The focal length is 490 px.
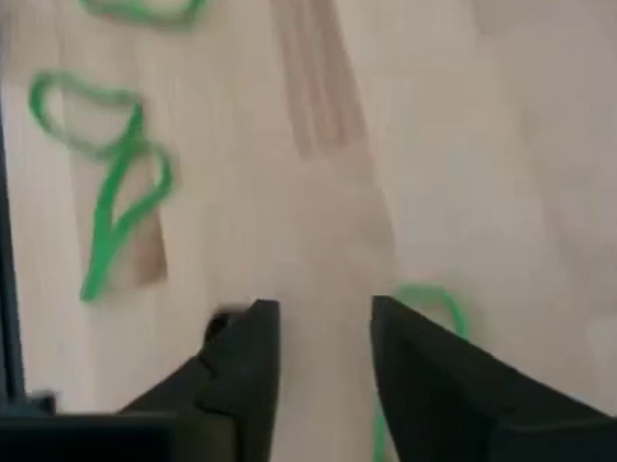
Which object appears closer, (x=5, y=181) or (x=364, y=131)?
(x=364, y=131)

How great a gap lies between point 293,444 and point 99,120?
0.17m

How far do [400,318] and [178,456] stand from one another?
5.9 centimetres

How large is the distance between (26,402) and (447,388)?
8.75 inches

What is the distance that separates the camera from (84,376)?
213 millimetres

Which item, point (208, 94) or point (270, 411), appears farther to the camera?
point (208, 94)

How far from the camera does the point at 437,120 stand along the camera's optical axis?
16.9 centimetres

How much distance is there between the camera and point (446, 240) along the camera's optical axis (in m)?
0.17

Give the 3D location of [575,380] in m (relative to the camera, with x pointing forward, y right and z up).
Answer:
(0.149, 0.078, -0.044)

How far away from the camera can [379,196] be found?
174mm

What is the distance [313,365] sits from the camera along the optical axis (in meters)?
0.18

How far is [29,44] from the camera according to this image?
9.62 inches

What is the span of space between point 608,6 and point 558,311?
0.09 m

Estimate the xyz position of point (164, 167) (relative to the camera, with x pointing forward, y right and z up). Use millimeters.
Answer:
(207, -62, 27)

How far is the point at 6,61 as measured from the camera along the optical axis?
0.820 ft

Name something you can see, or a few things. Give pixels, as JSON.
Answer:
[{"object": "green band", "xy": [429, 317]}]

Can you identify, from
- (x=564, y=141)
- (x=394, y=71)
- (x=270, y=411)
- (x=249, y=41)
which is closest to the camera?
(x=270, y=411)

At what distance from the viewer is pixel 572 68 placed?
0.16 meters
